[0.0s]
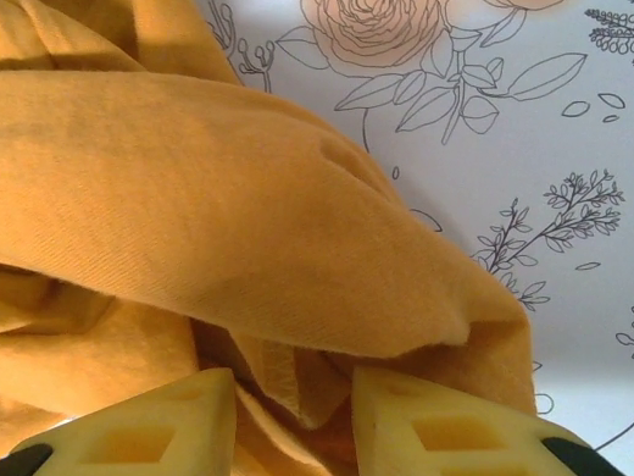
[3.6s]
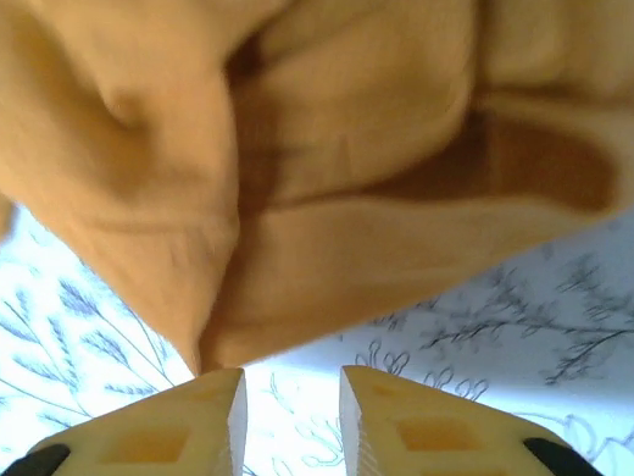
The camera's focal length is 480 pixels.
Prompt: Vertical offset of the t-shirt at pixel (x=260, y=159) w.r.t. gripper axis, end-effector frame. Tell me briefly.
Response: About 1.3 inches up.

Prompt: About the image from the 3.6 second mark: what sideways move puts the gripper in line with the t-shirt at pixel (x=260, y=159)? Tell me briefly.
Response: My estimate is 0.3 inches left.

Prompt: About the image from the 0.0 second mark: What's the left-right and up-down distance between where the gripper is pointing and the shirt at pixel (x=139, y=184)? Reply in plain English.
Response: Needs 1.1 inches left and 1.6 inches up to point at the shirt at pixel (x=139, y=184).

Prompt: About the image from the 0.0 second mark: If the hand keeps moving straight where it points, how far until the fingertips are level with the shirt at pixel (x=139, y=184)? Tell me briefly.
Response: Approximately 0.3 inches.

